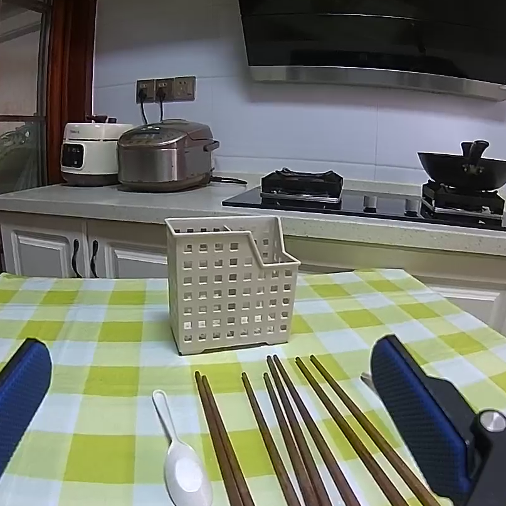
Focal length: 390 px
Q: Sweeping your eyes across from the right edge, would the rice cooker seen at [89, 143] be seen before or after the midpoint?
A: after
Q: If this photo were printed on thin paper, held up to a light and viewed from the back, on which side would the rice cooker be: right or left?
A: right
